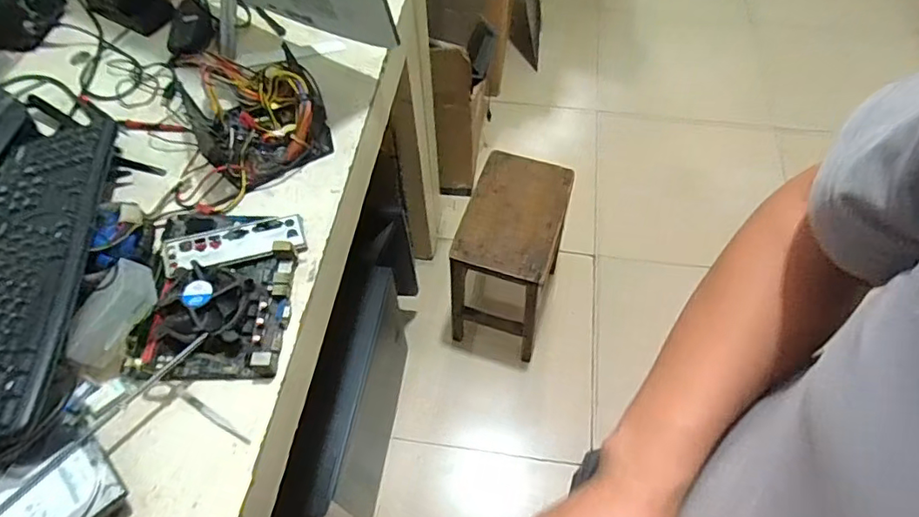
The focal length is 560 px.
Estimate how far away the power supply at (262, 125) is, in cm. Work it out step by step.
Edge pixels: (205, 52), (258, 188)
Physical span across the view ≈ 20.1 cm
Span in the image = √((258 - 205)² + (188 - 52)²) = 146 px
Depth = focal length · physical span / span in the image = 560 · 20.1 / 146 = 77.1 cm
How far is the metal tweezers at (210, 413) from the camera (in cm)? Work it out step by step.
Edge pixels: (178, 390), (250, 444)
Physical span across the view ≈ 9.5 cm
Span in the image = √((250 - 178)² + (444 - 390)²) = 90 px
Depth = focal length · physical span / span in the image = 560 · 9.5 / 90 = 59.1 cm
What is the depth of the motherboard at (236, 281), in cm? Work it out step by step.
Edge pixels: (124, 373), (302, 219)
Physical span across the view ≈ 27.2 cm
Span in the image = √((302 - 124)² + (373 - 219)²) = 235 px
Depth = focal length · physical span / span in the image = 560 · 27.2 / 235 = 64.8 cm
